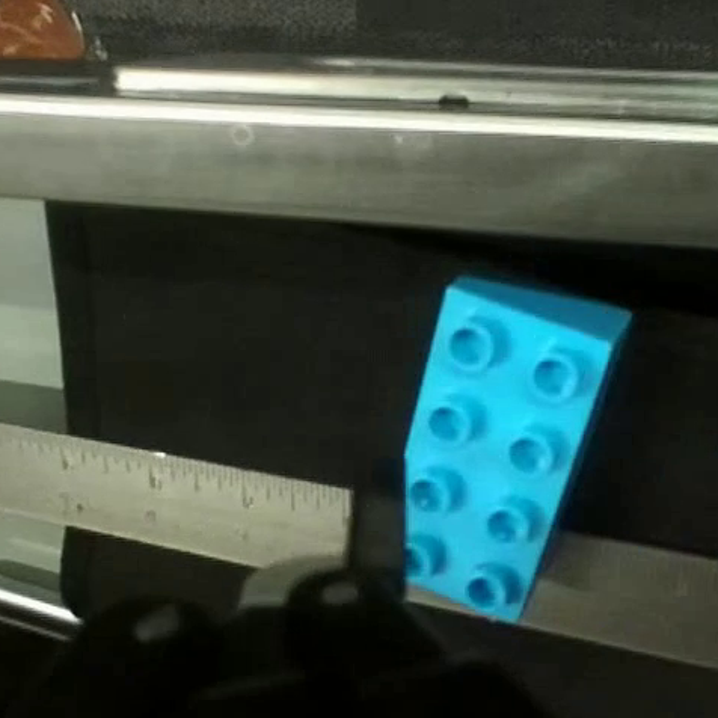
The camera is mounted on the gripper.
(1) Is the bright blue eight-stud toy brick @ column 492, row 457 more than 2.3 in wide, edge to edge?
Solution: Nope.
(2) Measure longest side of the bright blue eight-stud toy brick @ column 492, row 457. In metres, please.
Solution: 0.068 m.
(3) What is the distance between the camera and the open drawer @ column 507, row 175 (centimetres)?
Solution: 17.9 cm.
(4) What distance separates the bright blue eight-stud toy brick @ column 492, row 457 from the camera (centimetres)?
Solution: 22.4 cm.
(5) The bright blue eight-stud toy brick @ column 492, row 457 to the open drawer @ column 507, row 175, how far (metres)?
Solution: 0.064 m.
